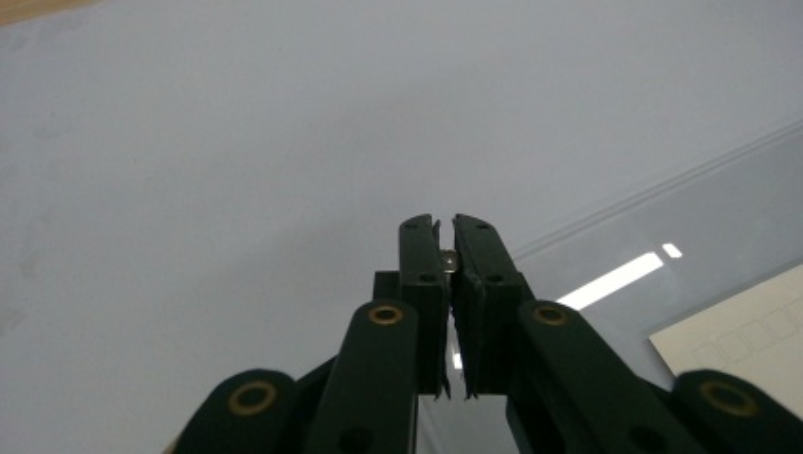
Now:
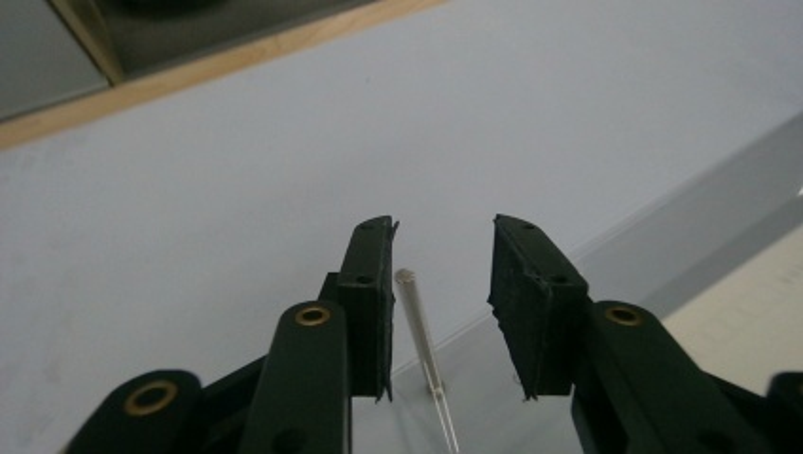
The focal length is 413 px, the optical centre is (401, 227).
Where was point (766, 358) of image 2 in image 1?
out of view
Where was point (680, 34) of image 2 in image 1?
out of view
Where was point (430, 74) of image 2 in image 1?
out of view
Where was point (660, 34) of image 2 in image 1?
out of view
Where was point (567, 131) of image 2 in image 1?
out of view
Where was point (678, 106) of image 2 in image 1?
out of view
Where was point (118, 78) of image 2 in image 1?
hidden
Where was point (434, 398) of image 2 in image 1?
hidden
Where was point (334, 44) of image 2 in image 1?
out of view
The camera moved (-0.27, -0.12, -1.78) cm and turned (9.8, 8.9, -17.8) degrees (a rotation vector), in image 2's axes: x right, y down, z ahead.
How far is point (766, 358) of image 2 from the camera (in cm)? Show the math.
Match in image 1: out of view, so can't triangulate
Depth by eye ≈ 16.9 cm
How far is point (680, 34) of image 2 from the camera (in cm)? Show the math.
Match in image 1: out of view, so can't triangulate
Depth by eye ≈ 30.1 cm
